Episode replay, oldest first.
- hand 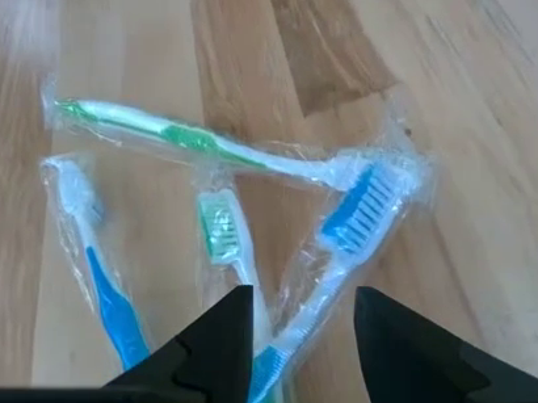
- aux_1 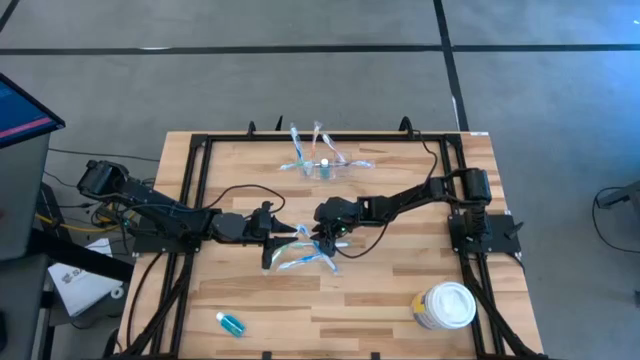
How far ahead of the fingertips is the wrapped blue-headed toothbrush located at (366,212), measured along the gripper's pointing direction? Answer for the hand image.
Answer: 4.3 cm
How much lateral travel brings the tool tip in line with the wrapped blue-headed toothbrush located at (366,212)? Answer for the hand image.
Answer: right by 2.5 cm
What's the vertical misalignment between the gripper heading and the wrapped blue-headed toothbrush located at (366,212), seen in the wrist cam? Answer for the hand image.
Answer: up by 1.0 cm
